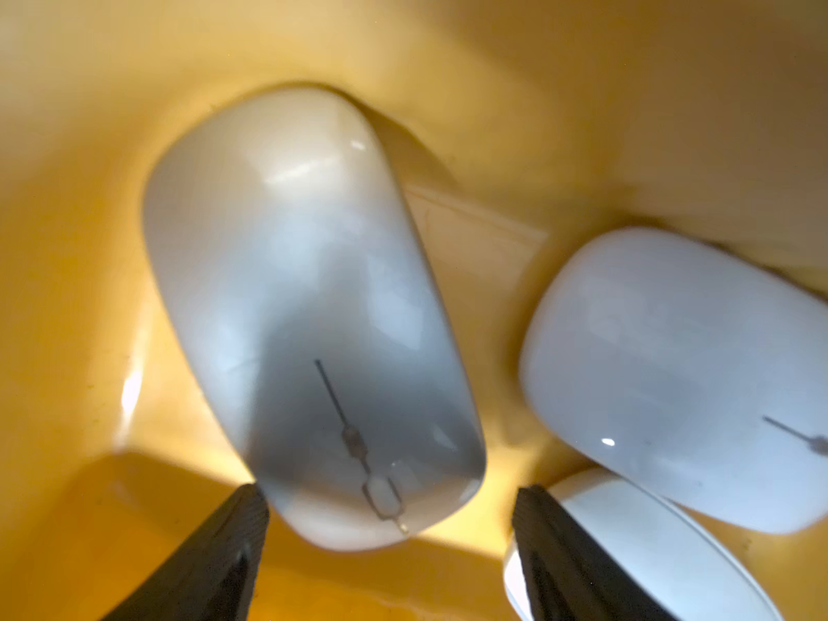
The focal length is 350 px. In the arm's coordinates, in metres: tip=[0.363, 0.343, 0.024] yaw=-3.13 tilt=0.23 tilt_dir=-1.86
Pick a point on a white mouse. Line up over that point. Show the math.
White mouse: at (693, 371)
Where the gripper would land: (398, 503)
Gap right in the picture: about 0.069 m
Gap up in the picture: about 0.038 m
Picture right, in the arm's axes = (cos(yaw), sin(yaw)) = (cos(-3.13), sin(-3.13)) = (-1.000, -0.012)
Picture up, in the arm's axes = (-sin(yaw), cos(yaw)) = (0.012, -1.000)
Move = gap right * picture right + gap up * picture up = 0.069 * (-1.000, -0.012) + 0.038 * (0.012, -1.000) = (-0.069, -0.039) m
New position = tip + move = (0.363, 0.343) + (-0.069, -0.039) = (0.294, 0.304) m
Distance to move = sqrt((-0.069)^2 + (-0.039)^2) = 0.079 m
Lined up to begin with (within 0.02 m)? 0.079 >= 0.02, so no
